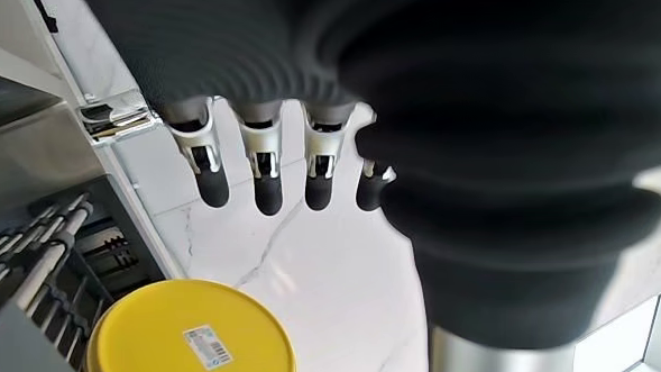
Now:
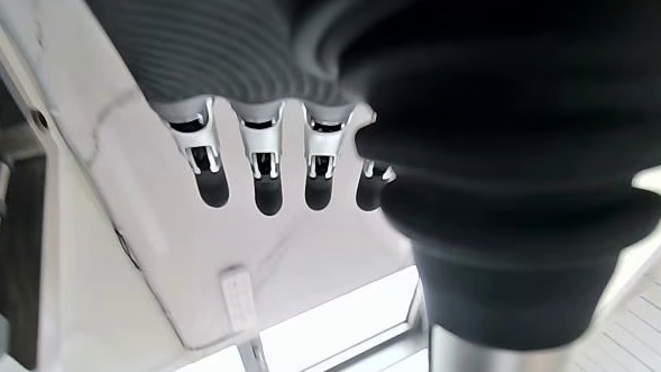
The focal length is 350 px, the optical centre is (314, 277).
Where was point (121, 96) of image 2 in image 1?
[248, 278]
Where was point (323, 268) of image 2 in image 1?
out of view
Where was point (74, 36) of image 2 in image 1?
[218, 246]
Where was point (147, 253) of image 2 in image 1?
out of view
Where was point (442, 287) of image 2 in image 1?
on the gripper
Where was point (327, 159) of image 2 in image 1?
on the gripper
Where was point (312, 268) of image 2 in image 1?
out of view
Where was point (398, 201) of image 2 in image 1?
on the gripper
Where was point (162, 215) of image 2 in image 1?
hidden
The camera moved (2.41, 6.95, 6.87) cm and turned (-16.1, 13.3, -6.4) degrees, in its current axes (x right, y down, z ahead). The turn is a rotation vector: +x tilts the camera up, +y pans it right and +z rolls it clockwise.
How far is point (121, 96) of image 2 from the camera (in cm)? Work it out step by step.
Same point in image 1: (248, 278)
Lens distortion: small
Corrected for the turn = (248, 278) rotated by (16.1, -13.3, 6.4) degrees = (159, 159)
Parallax in y = 159 − 96 = 63 px
Pixels from centre = 159 − 277 = -118 px
Depth = (focal length × move down − pixels from centre × move ahead) ÷ parallax = (350 × 6.95 − (-118) × 6.87) ÷ 63 = (2432.5 − (-810.66)) ÷ 63 = 3243.16 ÷ 63 = 51.5 cm
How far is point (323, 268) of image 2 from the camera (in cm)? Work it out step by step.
Same point in image 1: out of view, so can't triangulate
Estimated depth ≈ 99.5 cm
